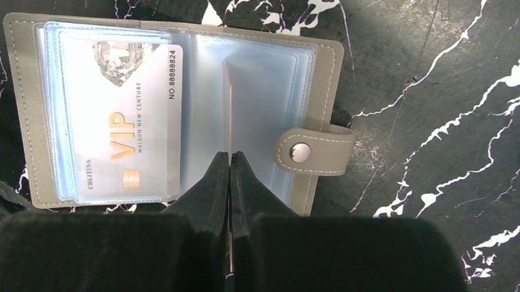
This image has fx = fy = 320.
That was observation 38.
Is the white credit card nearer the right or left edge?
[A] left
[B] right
A

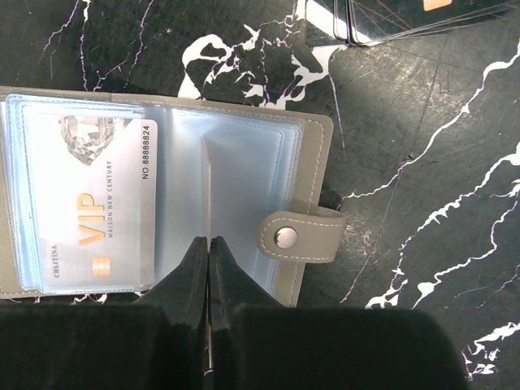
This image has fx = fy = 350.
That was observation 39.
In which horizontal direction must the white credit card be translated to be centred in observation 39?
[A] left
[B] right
B

